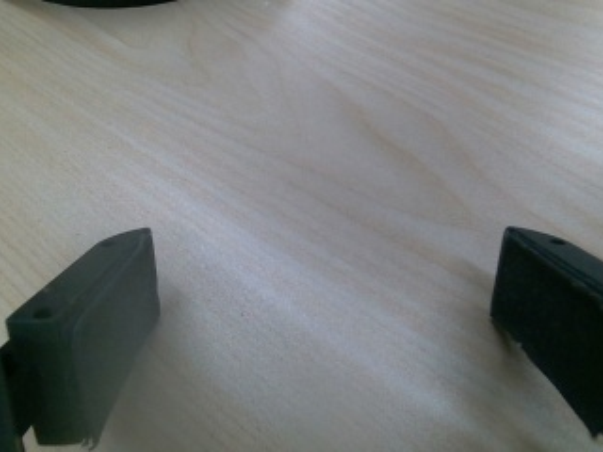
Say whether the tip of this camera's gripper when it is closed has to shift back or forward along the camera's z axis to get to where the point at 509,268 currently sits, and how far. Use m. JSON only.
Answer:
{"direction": "back", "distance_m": 0.020}

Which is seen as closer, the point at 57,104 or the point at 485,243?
the point at 485,243

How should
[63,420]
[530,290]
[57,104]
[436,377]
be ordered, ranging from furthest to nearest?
1. [57,104]
2. [436,377]
3. [530,290]
4. [63,420]

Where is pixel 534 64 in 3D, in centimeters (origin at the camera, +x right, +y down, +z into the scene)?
(10.0, -6.9, 17.8)

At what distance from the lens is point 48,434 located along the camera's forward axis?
0.066 metres

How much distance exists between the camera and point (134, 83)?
0.578 feet

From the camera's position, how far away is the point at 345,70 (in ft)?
0.583

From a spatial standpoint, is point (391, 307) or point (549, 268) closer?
point (549, 268)

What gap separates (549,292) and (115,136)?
0.509 ft

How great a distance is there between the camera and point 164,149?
15.8 cm

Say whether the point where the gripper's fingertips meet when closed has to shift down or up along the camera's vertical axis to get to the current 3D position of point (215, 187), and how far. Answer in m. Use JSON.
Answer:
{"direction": "up", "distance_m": 0.021}

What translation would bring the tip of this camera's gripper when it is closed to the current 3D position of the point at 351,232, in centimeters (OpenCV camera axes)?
(1.1, -0.4, 2.7)

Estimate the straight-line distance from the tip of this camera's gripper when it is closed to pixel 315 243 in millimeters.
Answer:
25

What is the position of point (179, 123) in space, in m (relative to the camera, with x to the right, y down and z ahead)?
(-0.049, -0.042, 0.164)

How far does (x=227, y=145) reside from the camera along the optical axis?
0.158 metres

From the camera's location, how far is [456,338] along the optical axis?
123mm

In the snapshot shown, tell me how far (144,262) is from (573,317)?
86mm

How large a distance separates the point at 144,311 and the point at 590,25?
22.3 centimetres

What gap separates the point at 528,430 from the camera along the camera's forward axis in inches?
4.37

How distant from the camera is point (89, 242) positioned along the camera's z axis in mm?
139

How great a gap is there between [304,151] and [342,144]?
15mm

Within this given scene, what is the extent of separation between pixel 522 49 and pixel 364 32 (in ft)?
0.229

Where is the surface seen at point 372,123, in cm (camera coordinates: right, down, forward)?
(2.8, -4.1, 16.3)

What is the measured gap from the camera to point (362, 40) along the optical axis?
0.614 feet

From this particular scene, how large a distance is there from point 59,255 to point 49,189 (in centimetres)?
2.9

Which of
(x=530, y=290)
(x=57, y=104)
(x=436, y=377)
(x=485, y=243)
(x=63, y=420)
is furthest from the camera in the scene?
(x=57, y=104)
